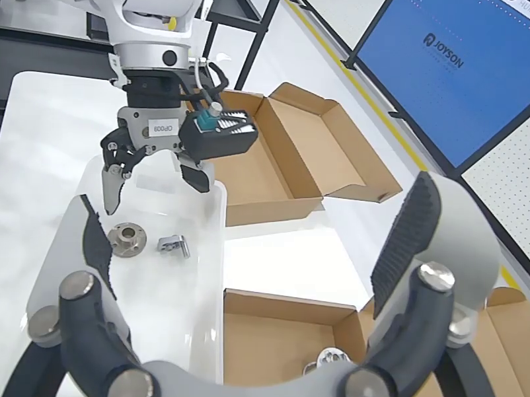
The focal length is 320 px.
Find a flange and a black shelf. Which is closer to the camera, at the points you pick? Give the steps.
Flange: at (125, 236), depth ~ 45.0 cm
Black shelf: at (16, 58), depth ~ 82.5 cm
Depths: 45.0 < 82.5
Closer: flange
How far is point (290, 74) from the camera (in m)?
1.966
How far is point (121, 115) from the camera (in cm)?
31.5
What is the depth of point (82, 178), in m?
0.468
